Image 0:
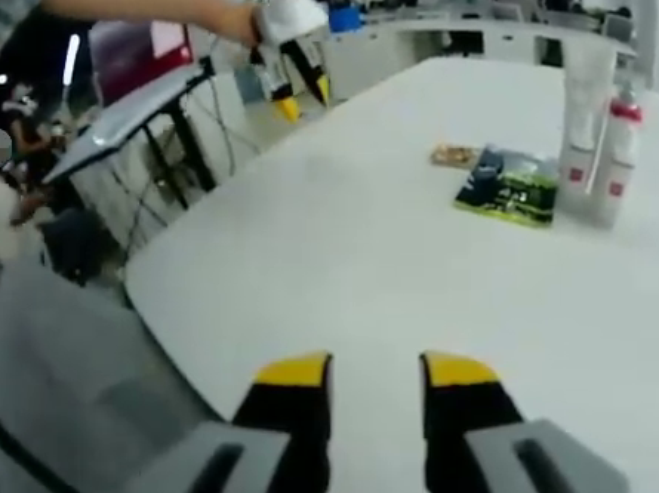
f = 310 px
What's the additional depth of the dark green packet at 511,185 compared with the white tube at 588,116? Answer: The gap is 12.5 cm.
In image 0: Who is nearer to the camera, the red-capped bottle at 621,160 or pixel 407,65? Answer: The red-capped bottle at 621,160.
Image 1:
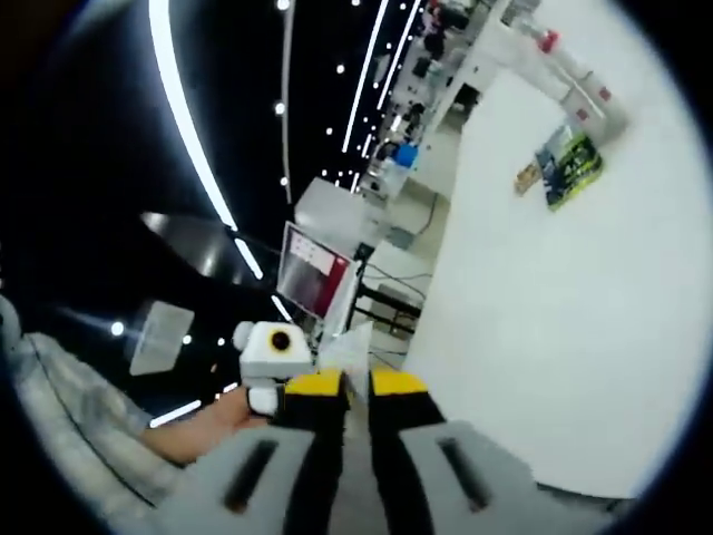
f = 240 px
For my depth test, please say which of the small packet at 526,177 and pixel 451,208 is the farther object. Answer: Pixel 451,208 sits farther back.
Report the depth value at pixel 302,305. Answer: 86.8 cm, roughly.
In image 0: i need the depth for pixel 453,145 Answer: 43.1 cm, roughly.
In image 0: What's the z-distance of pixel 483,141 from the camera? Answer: Roughly 42.8 cm.
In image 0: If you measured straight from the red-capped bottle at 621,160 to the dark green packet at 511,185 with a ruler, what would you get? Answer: It comes to 14.8 cm.
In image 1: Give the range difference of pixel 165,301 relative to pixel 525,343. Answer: Around 163.2 cm deeper.
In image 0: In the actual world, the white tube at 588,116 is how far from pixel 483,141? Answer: I'd say 23.1 cm.
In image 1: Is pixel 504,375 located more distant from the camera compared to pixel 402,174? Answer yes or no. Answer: no
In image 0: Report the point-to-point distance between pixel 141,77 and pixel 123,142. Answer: About 27.6 cm apart.
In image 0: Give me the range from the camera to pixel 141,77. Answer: The camera is 48.8 cm from pixel 141,77.
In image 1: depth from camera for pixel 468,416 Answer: I'd say 21.9 cm.
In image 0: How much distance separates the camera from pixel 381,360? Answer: 22.3 cm from the camera.
